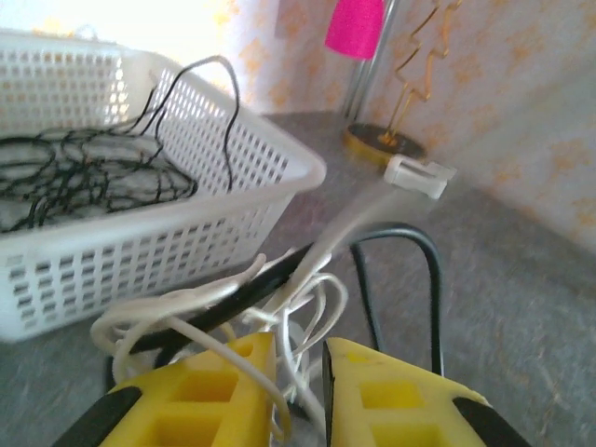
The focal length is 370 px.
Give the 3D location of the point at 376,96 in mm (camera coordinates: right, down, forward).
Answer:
(179, -276, 788)

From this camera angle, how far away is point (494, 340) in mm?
326

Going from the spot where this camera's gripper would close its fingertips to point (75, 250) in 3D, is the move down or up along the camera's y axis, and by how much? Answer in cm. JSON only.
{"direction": "up", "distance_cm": 2.3}

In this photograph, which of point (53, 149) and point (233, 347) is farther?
point (53, 149)

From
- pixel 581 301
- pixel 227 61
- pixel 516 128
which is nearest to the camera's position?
pixel 581 301

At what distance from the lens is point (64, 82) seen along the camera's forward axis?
0.413 meters

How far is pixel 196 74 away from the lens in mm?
404

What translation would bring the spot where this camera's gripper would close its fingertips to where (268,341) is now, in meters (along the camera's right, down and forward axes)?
(-0.007, -0.006, -0.004)

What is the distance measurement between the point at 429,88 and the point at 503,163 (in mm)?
196

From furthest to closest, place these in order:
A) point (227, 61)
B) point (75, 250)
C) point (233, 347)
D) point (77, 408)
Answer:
1. point (227, 61)
2. point (77, 408)
3. point (75, 250)
4. point (233, 347)

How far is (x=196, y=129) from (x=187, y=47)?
0.673 ft

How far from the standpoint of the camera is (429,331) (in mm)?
316

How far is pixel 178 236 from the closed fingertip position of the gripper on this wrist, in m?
0.157

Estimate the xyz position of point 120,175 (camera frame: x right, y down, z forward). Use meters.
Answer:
(-0.181, -0.051, 0.382)

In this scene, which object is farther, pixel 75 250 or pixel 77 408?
pixel 77 408

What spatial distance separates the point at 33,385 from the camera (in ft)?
0.685

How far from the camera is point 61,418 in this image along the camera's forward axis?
0.651 feet

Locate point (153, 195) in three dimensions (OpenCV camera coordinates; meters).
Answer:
(-0.140, -0.029, 0.366)

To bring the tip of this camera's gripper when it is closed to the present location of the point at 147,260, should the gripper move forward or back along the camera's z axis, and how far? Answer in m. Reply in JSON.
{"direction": "forward", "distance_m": 0.138}

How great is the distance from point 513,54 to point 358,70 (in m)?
0.295

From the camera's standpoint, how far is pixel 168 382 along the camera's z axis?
7.0cm

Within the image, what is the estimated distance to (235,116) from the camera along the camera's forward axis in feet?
1.103

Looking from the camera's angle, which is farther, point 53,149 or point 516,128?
point 516,128

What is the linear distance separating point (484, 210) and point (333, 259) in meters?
0.314

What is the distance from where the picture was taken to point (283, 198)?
0.804ft

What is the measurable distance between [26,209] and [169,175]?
0.136 meters

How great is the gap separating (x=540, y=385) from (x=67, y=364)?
0.352m
